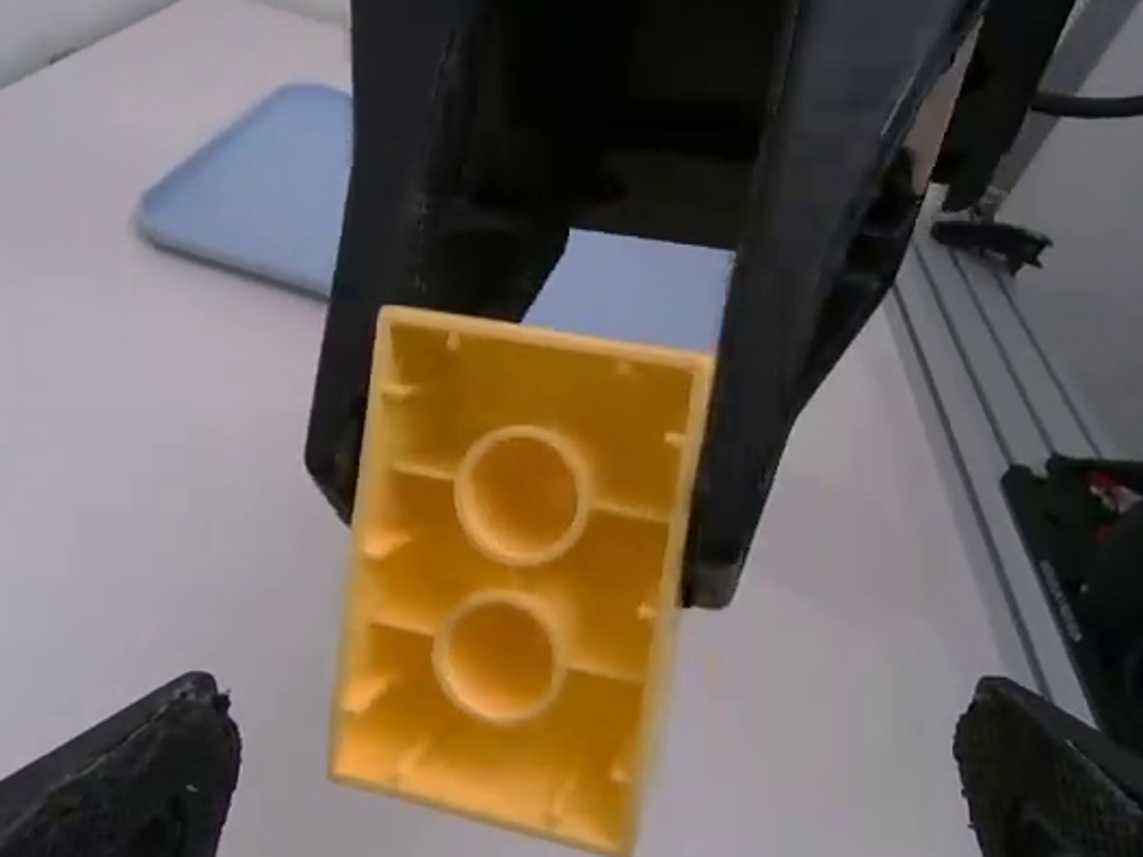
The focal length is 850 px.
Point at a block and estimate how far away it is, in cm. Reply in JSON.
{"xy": [509, 578], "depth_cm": 8.2}
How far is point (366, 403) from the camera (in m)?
0.083
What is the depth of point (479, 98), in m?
0.098
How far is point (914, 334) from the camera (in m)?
0.647
